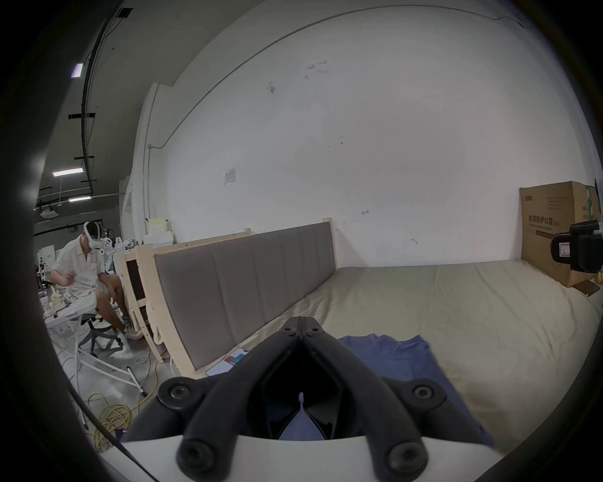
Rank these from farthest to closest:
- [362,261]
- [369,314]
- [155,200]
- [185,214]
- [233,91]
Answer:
[155,200] > [185,214] > [233,91] > [362,261] > [369,314]

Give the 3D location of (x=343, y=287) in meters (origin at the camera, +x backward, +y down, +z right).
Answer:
(-0.921, 0.250, 0.224)

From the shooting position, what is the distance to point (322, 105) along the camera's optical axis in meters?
1.19

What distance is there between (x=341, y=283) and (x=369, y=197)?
0.63 meters

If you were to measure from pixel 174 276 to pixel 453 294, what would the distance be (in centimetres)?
101.0

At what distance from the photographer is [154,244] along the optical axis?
2538 millimetres

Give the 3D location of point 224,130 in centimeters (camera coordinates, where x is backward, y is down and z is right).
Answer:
(-179.8, -137.6, -95.8)

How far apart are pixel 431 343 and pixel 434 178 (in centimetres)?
102.7

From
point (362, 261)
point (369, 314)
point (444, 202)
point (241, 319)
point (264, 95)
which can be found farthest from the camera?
point (264, 95)

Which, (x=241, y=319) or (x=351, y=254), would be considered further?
(x=351, y=254)

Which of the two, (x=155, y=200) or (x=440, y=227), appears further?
(x=155, y=200)

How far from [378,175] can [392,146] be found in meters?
0.24

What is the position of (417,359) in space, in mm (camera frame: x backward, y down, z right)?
(-323, 302, 295)

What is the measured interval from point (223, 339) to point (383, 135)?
1445 millimetres

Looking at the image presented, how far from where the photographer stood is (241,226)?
183.9 cm

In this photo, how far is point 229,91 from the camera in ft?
5.55

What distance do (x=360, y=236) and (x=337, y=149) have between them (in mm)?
681

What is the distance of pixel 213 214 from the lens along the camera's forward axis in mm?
2085

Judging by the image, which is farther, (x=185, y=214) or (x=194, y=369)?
(x=185, y=214)

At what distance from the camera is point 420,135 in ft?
2.92

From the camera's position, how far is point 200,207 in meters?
2.23

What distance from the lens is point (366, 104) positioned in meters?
1.02

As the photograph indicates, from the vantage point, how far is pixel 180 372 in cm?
33.7
